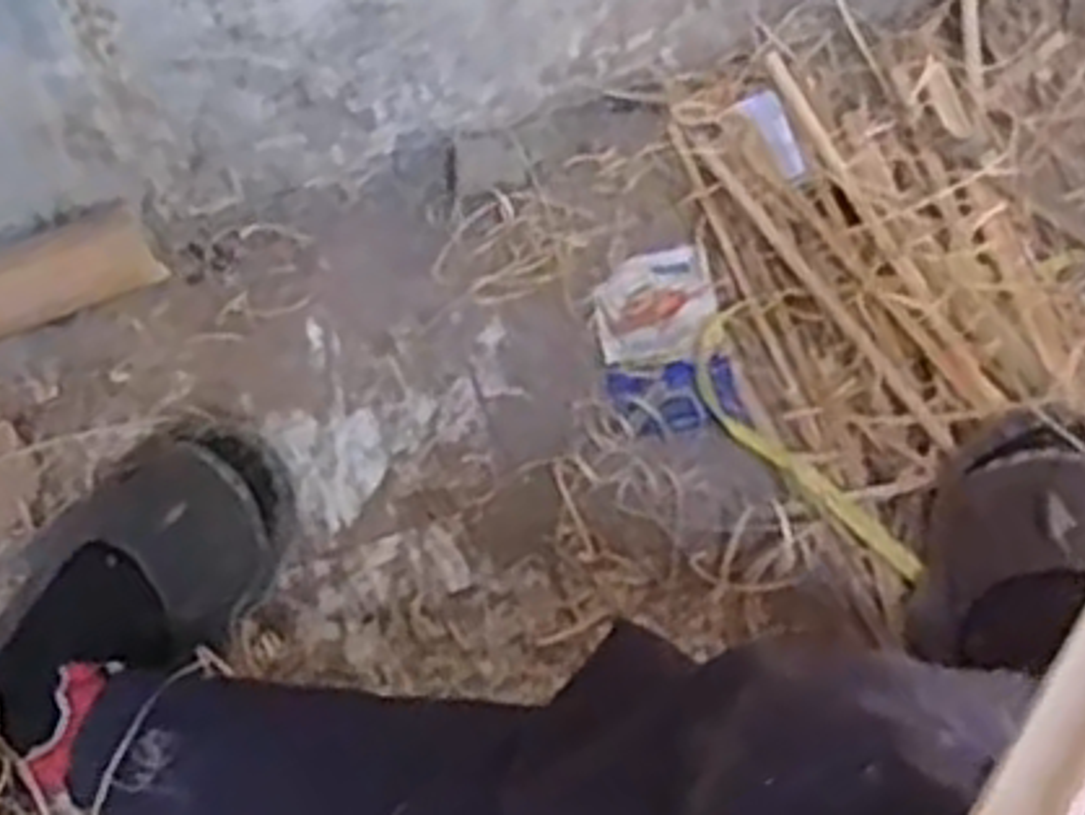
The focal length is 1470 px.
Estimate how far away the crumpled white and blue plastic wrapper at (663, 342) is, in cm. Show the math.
Edges: (639, 255), (685, 431)
Real size ~ 13.4 cm
Size in pixels = sqrt((685 - 639)**2 + (431 - 255)**2) = 182 px
Distance = focal length * real size / size in pixels = 1470 * 13.4 / 182 = 108.2 cm
